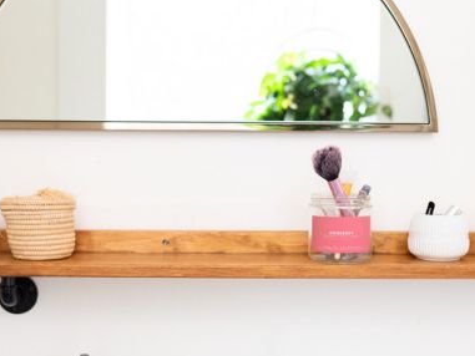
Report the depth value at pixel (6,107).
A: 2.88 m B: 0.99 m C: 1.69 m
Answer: C
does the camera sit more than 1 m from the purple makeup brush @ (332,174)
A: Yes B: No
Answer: A
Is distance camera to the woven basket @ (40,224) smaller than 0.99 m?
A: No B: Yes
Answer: A
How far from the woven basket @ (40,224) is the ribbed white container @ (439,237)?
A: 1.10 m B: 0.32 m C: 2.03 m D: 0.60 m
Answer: D
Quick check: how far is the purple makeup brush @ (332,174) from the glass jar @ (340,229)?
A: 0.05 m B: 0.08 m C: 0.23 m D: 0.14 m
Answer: B
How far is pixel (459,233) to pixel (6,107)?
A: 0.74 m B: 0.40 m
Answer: A
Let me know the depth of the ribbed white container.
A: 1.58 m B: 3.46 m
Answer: A
